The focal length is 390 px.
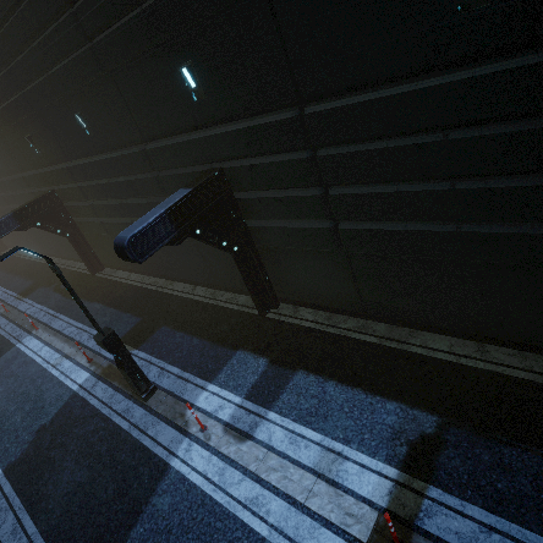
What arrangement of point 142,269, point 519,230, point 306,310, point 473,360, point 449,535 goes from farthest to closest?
point 142,269
point 306,310
point 473,360
point 519,230
point 449,535

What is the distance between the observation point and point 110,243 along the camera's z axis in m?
18.6

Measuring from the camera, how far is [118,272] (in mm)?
19524

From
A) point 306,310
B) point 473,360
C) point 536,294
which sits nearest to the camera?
point 536,294

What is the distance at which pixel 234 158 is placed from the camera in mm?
10038

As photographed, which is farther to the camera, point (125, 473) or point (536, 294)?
point (125, 473)

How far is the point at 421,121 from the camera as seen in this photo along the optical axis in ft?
22.8

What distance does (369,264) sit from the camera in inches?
395

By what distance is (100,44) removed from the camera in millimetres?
9929

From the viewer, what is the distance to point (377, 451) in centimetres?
820

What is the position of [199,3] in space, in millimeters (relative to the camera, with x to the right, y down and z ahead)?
(-1481, -5552, 7637)

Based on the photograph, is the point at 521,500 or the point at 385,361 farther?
the point at 385,361

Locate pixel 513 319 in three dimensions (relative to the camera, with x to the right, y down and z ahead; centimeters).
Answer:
(494, 96, 884)

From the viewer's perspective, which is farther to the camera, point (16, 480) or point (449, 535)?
point (16, 480)

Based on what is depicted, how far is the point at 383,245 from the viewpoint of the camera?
9133 millimetres

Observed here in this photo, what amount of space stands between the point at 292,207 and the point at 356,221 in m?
1.61

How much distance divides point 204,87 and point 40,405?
11498mm

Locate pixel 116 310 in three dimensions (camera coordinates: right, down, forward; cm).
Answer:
(-669, 164, 1631)

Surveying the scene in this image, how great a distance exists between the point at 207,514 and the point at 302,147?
26.1ft

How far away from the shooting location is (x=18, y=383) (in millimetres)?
14218

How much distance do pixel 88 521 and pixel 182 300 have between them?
7853 mm

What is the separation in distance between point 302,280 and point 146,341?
610 centimetres

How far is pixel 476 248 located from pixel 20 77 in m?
15.9
